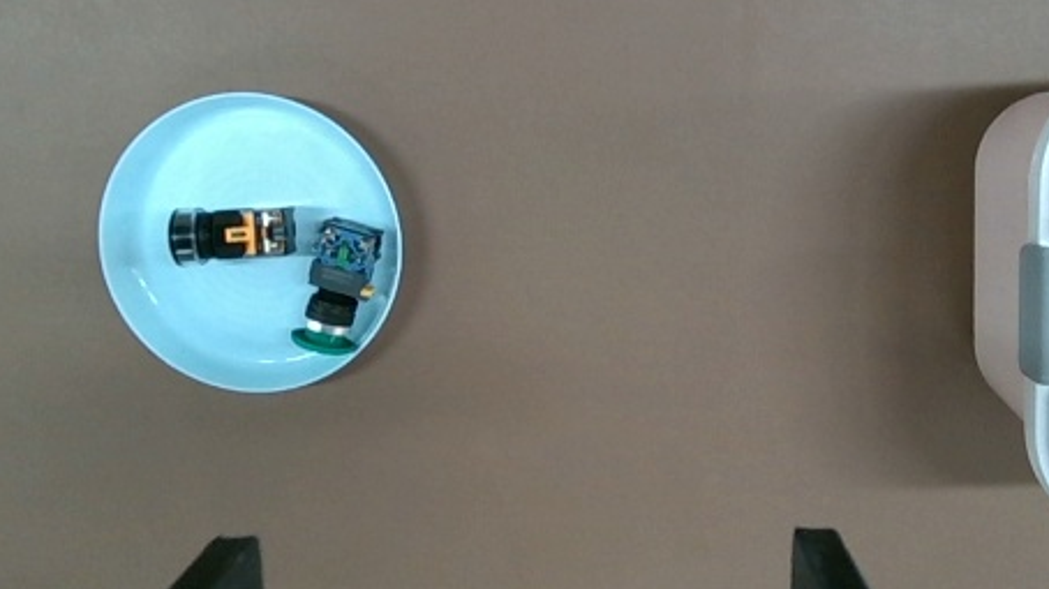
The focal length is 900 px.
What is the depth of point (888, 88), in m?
0.54
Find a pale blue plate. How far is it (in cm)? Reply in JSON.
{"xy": [229, 148], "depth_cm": 54.7}
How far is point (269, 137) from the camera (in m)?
0.55
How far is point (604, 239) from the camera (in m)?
0.56
